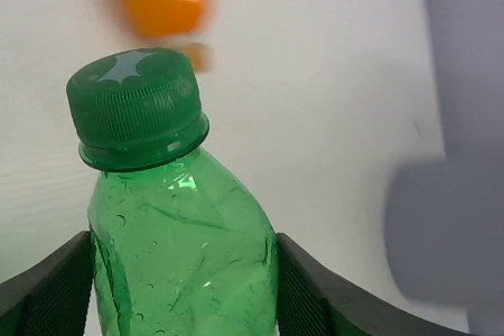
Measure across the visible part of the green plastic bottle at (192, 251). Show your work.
Real span ≈ 5.6 cm
Edge pixels: (93, 266), (275, 240)
Span in the image = √((275 − 93)² + (266 − 240)²) = 184 px
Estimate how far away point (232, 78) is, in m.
0.358
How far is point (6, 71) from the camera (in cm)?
23.6
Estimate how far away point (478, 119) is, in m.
0.735
